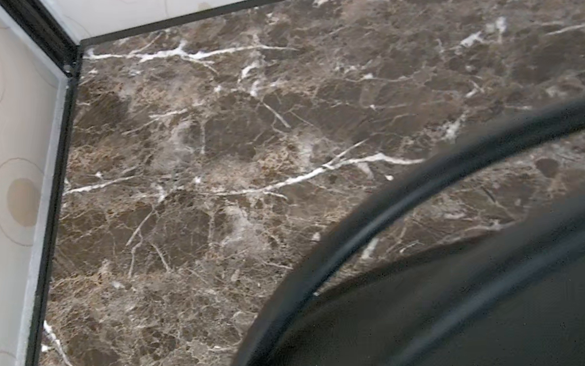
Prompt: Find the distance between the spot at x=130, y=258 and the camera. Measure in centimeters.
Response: 37.8 cm.

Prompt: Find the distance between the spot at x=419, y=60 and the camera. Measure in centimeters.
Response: 42.4 cm.

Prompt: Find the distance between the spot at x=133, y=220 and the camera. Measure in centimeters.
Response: 39.5 cm.

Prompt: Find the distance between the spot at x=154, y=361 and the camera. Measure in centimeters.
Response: 33.4 cm.

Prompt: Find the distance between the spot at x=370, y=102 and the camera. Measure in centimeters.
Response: 41.3 cm.

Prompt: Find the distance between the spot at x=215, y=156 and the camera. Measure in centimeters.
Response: 41.2 cm.

